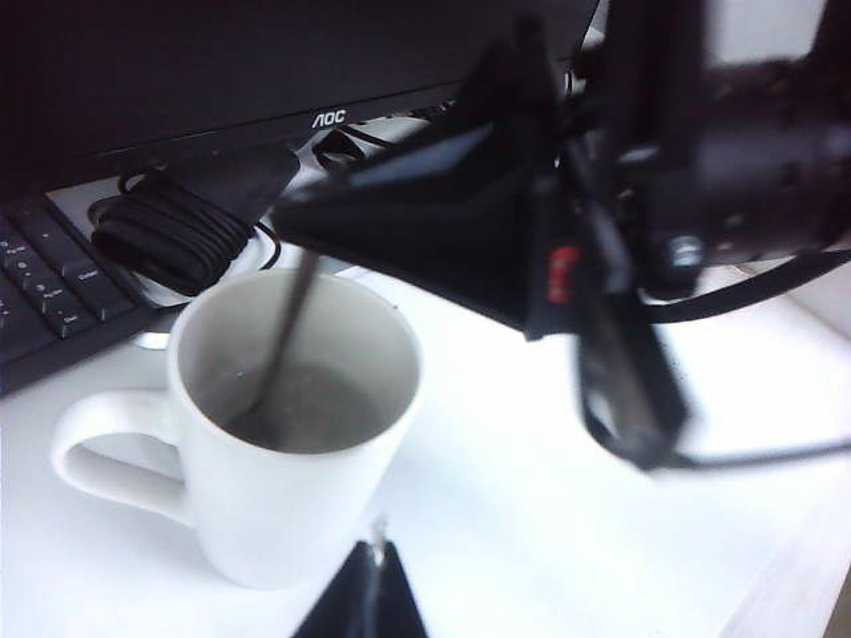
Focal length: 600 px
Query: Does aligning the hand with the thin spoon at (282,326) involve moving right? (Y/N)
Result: N.
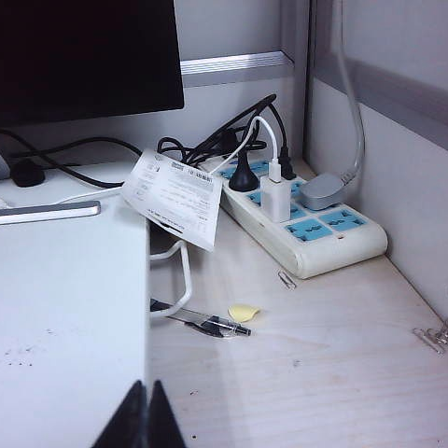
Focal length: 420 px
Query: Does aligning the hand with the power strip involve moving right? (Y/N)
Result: Y.
